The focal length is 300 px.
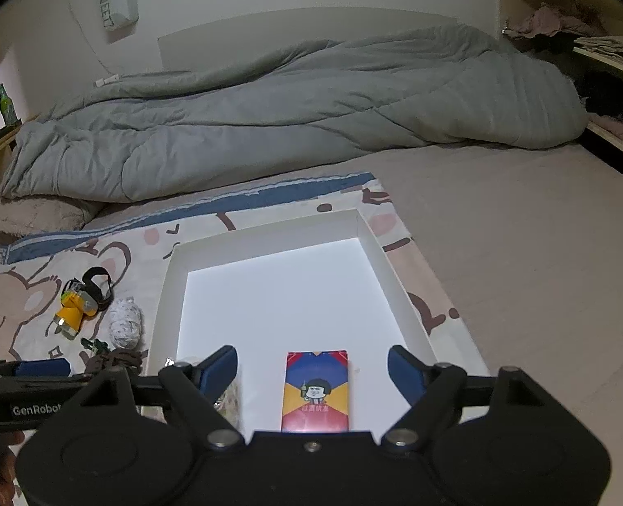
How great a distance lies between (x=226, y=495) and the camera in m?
0.037

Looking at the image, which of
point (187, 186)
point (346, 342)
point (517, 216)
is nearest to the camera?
point (346, 342)

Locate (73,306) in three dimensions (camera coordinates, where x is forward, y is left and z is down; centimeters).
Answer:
(37.5, 38.3, 7.6)

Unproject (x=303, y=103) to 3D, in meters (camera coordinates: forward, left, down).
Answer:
(0.652, 0.018, -0.349)

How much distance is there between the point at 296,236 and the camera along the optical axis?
445 millimetres

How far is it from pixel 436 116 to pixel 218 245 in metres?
0.594

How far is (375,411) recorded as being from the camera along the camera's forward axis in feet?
0.851

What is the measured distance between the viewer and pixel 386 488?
3.9 cm

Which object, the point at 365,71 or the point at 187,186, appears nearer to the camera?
the point at 187,186

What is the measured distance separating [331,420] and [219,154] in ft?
1.932

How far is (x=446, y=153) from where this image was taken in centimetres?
68.1

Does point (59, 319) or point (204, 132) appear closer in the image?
point (59, 319)

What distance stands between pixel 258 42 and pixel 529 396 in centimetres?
121.4

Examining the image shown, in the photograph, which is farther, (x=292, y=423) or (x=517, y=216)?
(x=517, y=216)

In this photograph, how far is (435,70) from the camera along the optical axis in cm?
72.6

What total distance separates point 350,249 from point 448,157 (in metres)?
0.420

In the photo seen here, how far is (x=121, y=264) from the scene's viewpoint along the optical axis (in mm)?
461

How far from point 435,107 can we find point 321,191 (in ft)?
1.286

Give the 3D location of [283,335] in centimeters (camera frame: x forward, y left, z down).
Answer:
(34.2, 3.2, 9.4)

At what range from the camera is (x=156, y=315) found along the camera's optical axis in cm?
31.9

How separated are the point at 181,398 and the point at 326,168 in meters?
0.639

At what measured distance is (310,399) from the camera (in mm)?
256

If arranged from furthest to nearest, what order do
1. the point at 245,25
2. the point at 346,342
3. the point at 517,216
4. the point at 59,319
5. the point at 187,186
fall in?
the point at 245,25, the point at 187,186, the point at 517,216, the point at 59,319, the point at 346,342
